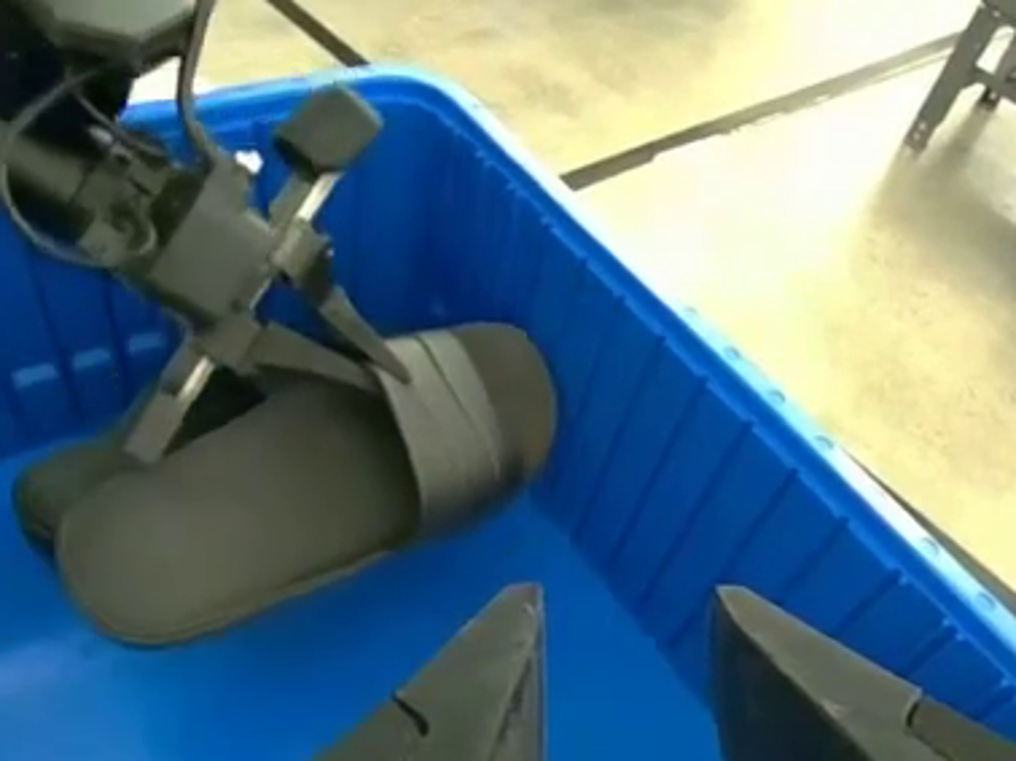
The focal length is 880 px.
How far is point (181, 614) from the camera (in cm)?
38.3
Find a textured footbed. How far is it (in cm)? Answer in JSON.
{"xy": [208, 533], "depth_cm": 40.2}
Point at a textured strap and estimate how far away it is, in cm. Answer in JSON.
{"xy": [442, 404], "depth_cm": 43.0}
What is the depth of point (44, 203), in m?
0.34
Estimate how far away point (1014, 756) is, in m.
0.07
